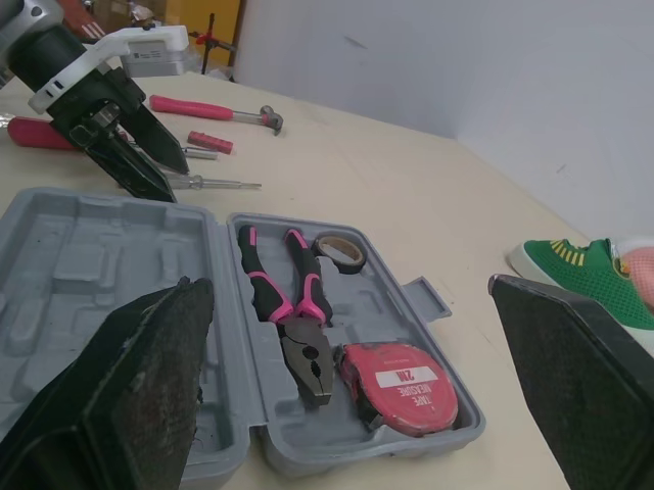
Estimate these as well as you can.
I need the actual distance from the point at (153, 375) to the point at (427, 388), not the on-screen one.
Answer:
17.9 cm
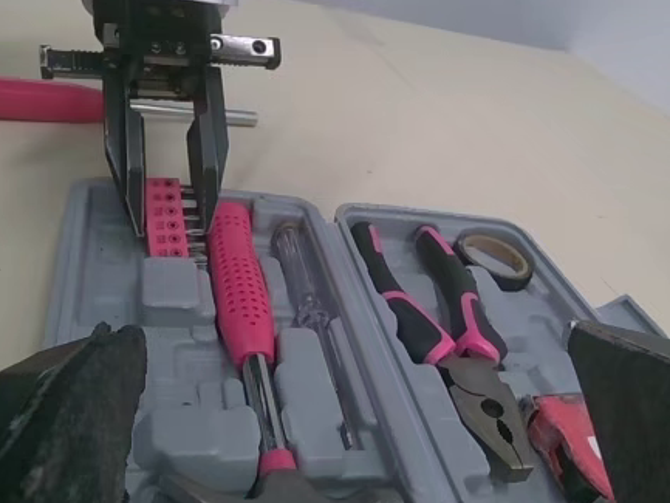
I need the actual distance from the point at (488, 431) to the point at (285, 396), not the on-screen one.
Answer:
7.3 cm
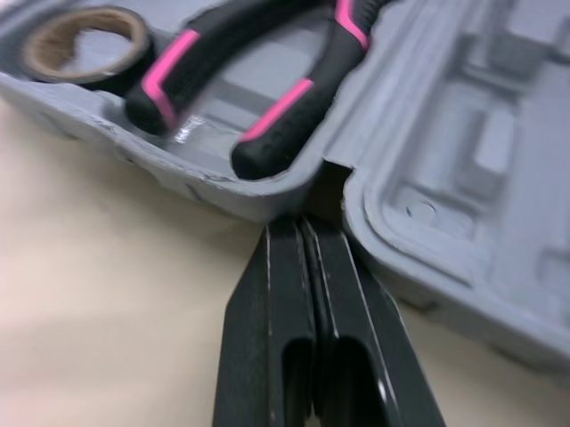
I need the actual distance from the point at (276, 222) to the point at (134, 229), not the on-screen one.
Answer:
4.9 cm
